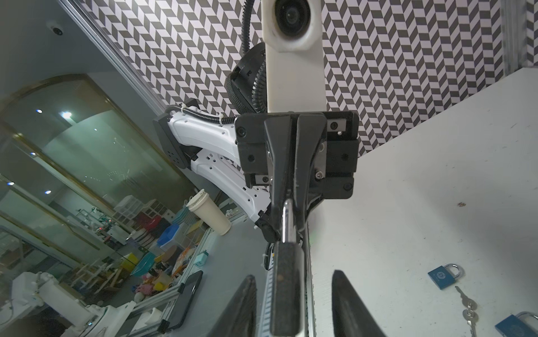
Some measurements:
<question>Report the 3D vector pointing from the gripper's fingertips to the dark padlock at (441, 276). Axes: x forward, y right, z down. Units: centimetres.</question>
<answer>(18.7, 22.8, 8.6)</answer>
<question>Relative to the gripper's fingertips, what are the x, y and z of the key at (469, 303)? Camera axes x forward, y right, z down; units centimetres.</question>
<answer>(15.4, 24.0, 10.5)</answer>
